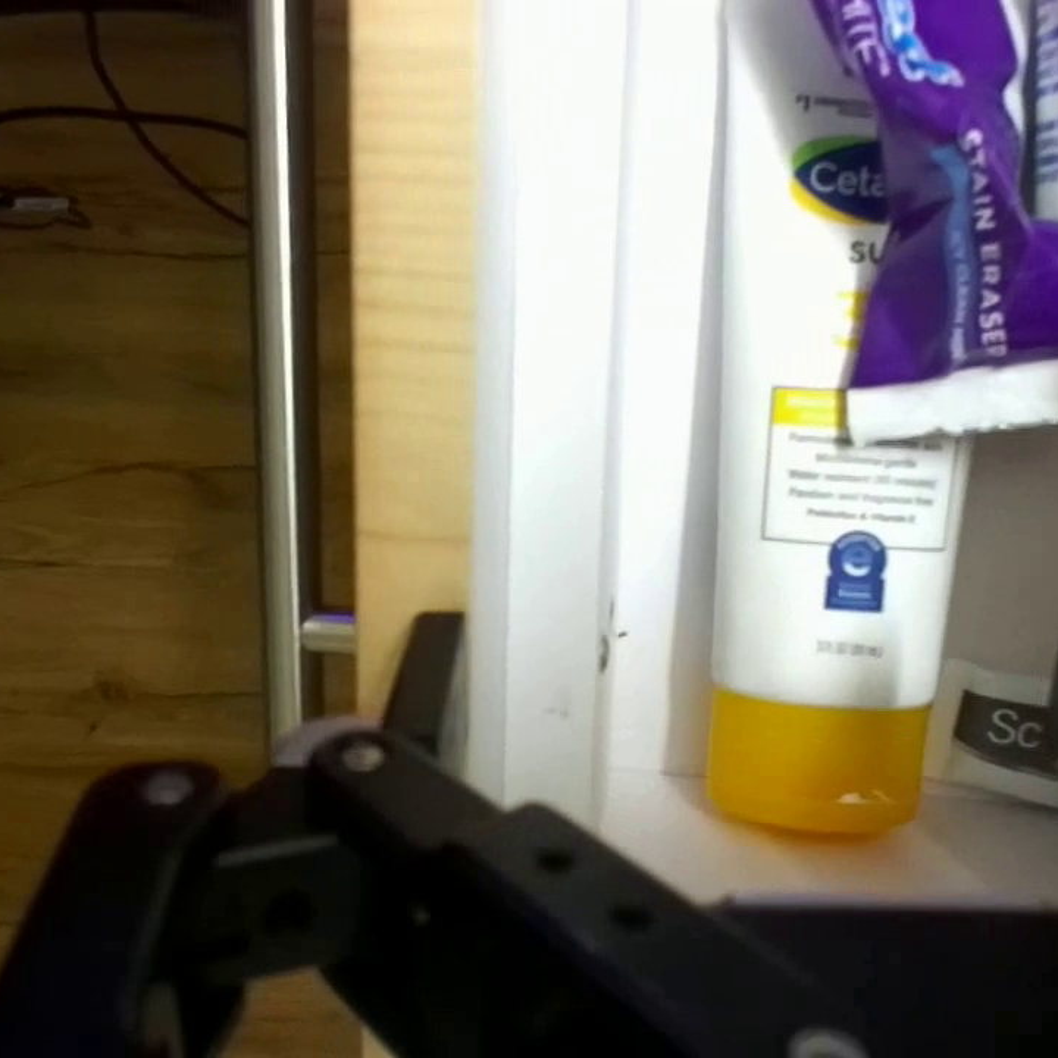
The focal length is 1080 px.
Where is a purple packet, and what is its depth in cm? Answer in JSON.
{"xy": [963, 281], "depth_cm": 17.3}
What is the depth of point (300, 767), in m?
0.12
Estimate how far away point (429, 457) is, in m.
0.15
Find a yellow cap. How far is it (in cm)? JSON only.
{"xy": [816, 763], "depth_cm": 21.0}
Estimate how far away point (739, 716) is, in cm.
21.5
